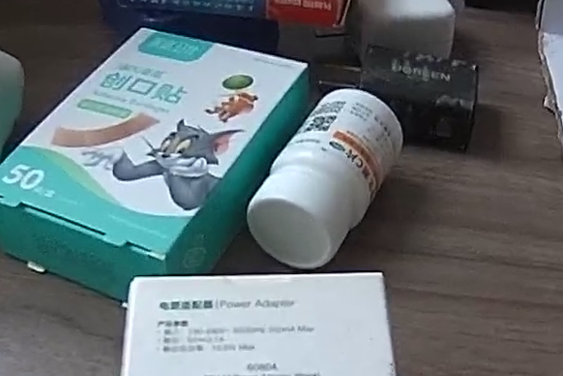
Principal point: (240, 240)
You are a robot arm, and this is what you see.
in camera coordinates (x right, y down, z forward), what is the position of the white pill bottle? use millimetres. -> (20, -22, 208)
